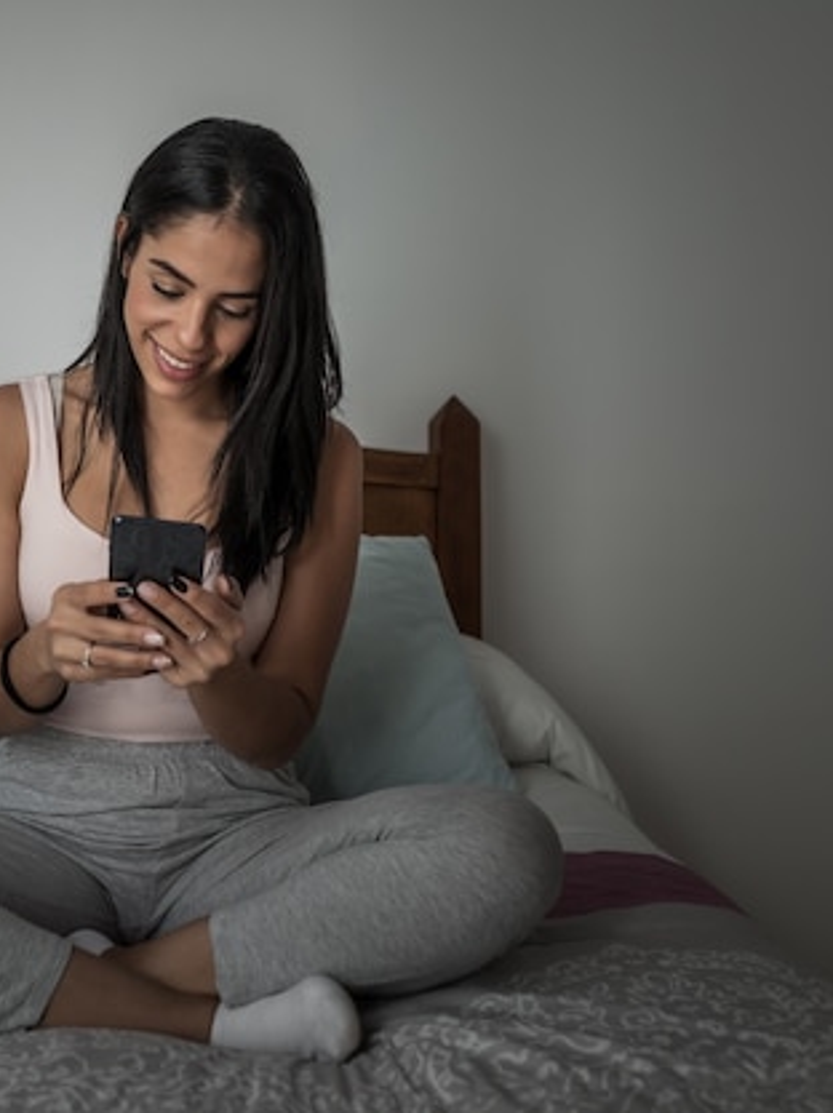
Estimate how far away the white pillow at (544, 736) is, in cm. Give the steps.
Endpoints: (465, 635), (625, 815)
Real span ≈ 32.7 cm
Span in pixels = √((625 − 465)² + (815 − 635)²) = 241 px
Focal length ≈ 1800 px
Depth = focal length × real span ÷ span in pixels = 1800 × 32.7 ÷ 241 = 244.2 cm
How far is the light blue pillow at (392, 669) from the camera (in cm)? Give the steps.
Endpoints: (404, 537), (404, 787)
Real span ≈ 30.9 cm
Span in pixels = 787 − 537 = 250 px
Depth = focal length × real span ÷ span in pixels = 1800 × 30.9 ÷ 250 = 222.5 cm
